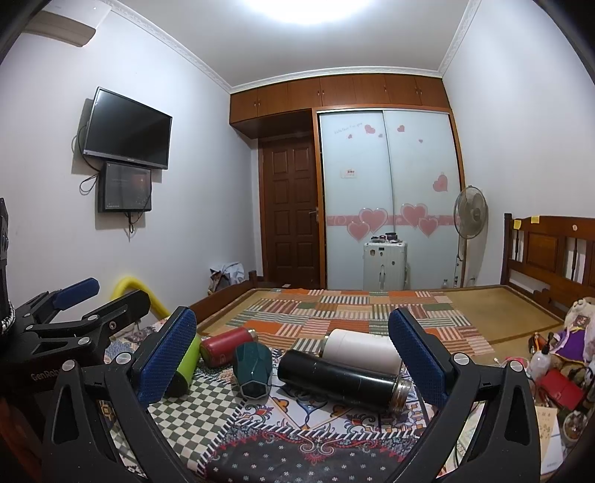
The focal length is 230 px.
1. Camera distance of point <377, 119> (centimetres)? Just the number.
195.3
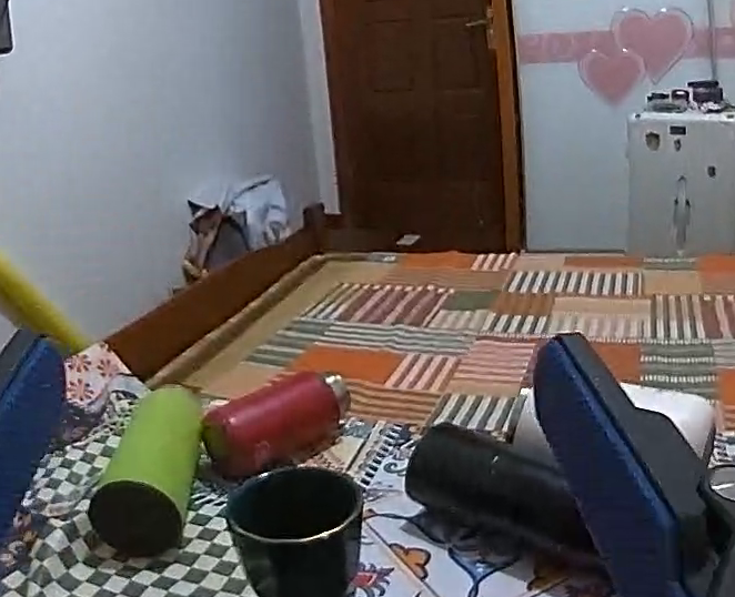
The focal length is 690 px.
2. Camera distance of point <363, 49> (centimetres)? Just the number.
289.4
